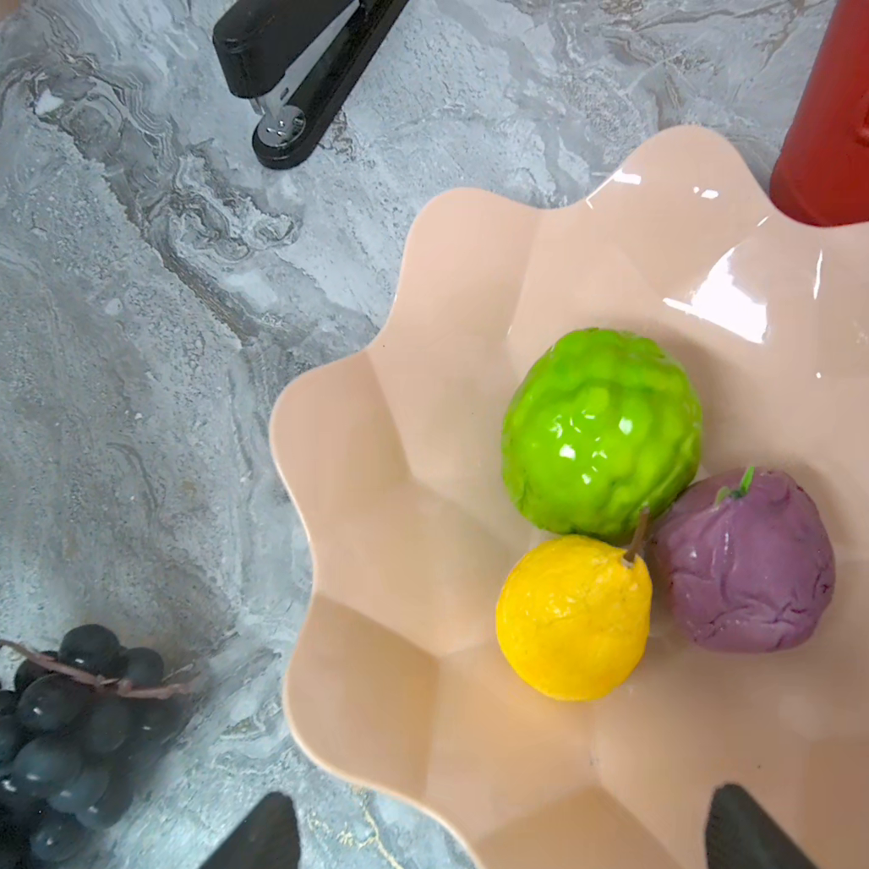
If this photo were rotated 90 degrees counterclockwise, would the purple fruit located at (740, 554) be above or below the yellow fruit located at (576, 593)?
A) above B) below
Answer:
A
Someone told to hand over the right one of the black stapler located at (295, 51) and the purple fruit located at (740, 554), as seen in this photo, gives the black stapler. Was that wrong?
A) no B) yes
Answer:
B
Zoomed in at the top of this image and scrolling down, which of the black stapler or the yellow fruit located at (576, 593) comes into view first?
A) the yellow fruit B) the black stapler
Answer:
B
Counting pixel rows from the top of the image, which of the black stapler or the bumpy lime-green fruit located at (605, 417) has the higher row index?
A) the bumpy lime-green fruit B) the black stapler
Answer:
A
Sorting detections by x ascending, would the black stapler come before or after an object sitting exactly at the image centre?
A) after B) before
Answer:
B
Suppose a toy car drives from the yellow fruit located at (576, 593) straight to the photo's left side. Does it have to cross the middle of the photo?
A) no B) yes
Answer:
B
